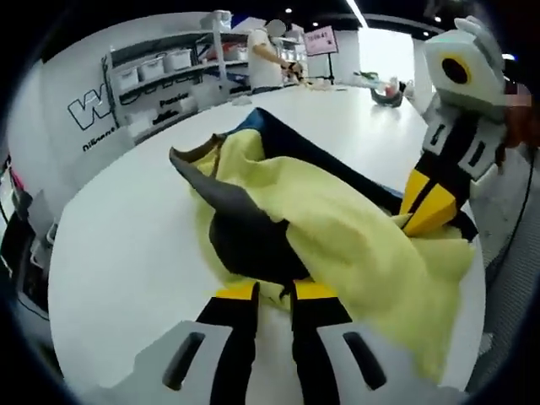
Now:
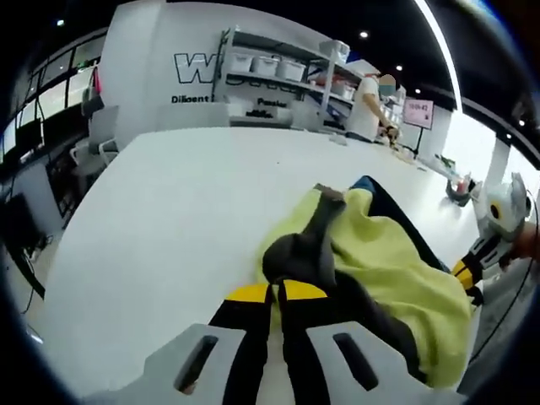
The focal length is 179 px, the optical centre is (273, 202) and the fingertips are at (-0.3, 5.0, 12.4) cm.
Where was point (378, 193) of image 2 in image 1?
[270, 128]
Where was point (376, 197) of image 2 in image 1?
[267, 133]
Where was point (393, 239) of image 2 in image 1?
[300, 180]
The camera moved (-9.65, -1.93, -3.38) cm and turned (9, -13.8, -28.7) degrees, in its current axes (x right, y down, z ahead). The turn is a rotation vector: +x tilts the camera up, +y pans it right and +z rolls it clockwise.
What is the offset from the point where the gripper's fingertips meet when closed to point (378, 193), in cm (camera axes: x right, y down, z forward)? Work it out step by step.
In image 1: (270, 128)
Lens distortion: too large to triangulate
Depth ≈ 26.7 cm
Right of the camera ≈ 17.8 cm
Down from the camera ≈ -1.5 cm
From the fingertips = (right, down, depth) − fingertips = (17.8, -1.5, 26.7) − (-0.3, 5.0, 12.4) = (18.1, -6.5, 14.3) cm
Between the fingers? no
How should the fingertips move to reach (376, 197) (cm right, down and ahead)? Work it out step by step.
In image 1: (267, 133)
Lens distortion: too large to triangulate
Depth ≈ 26.7 cm
Right of the camera ≈ 17.4 cm
Down from the camera ≈ -0.9 cm
From the fingertips = (right, down, depth) − fingertips = (17.4, -0.9, 26.7) − (-0.3, 5.0, 12.4) = (17.7, -5.9, 14.3) cm
Between the fingers? no
